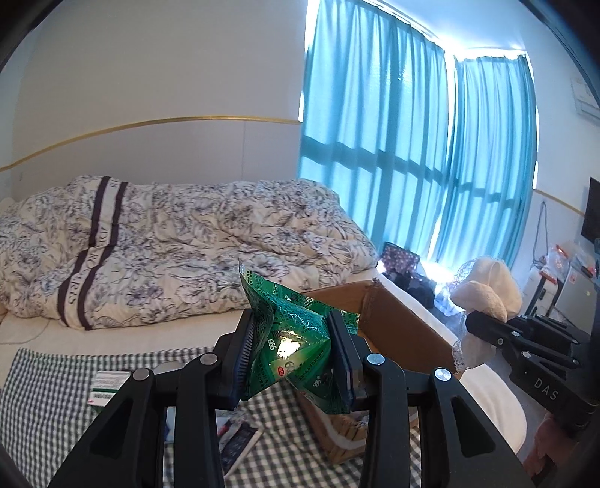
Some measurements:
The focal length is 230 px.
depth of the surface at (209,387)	65 mm.
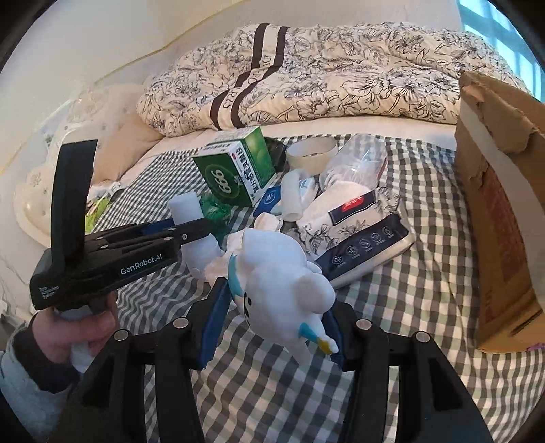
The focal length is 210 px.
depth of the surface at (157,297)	228 mm.
